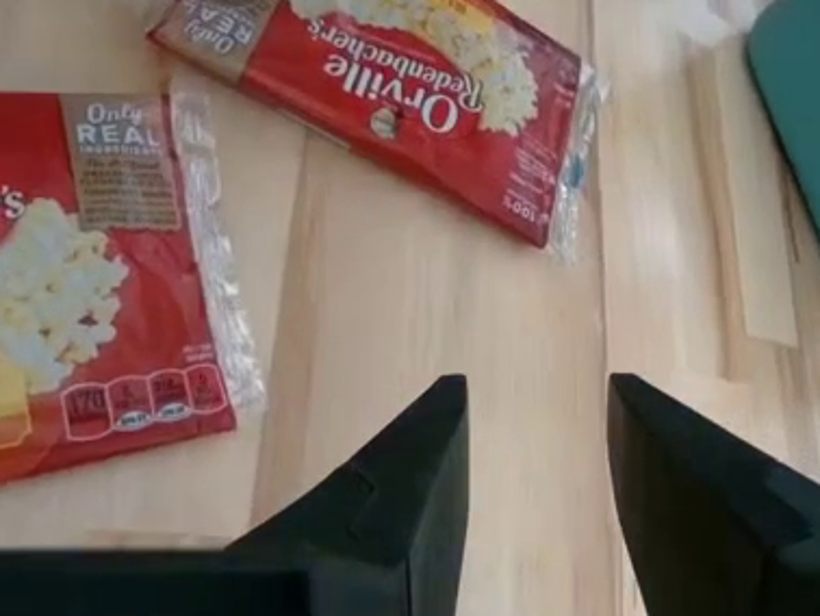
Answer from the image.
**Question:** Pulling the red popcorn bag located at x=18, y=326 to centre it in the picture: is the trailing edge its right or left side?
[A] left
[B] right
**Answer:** A

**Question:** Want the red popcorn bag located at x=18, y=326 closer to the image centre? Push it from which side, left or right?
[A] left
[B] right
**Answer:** A

